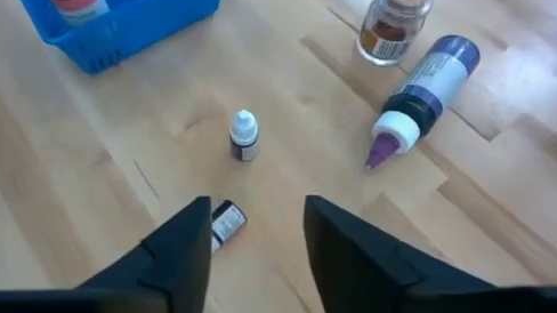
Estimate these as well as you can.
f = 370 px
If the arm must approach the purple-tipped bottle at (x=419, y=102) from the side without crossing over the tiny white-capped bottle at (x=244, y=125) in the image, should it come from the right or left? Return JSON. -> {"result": "right"}
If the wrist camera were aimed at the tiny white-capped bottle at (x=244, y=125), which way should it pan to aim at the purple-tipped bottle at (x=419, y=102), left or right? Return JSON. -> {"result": "right"}
